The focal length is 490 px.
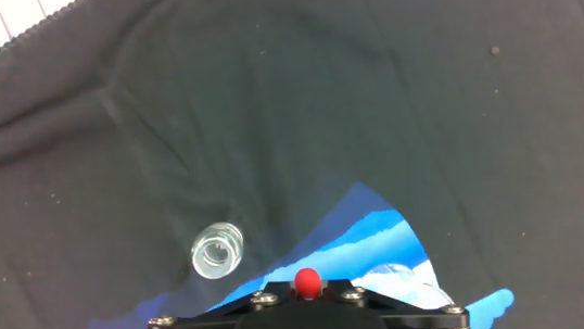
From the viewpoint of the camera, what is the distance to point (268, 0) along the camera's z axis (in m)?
0.51

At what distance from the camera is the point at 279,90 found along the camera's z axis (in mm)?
507

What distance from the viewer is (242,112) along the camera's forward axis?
50.6cm

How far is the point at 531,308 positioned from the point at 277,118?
0.34 meters

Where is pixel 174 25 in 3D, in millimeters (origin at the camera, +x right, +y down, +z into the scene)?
(-119, -140, 501)

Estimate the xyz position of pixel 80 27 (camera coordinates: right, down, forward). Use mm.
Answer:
(-209, -135, 497)

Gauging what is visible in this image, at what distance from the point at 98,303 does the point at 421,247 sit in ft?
1.10

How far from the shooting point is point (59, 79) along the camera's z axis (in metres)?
0.49

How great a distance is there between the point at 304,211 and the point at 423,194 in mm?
128

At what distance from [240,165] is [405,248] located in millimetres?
194

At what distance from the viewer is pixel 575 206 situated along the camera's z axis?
1.713 feet

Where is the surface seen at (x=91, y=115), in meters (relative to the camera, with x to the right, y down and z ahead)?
(-0.198, -0.048, 0.496)

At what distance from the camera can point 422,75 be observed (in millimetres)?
514

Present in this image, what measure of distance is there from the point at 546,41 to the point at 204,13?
0.36m

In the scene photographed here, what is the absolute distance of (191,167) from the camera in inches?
19.83

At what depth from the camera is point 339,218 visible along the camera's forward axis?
0.51 metres

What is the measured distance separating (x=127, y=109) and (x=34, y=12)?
131mm

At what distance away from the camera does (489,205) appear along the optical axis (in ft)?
1.70
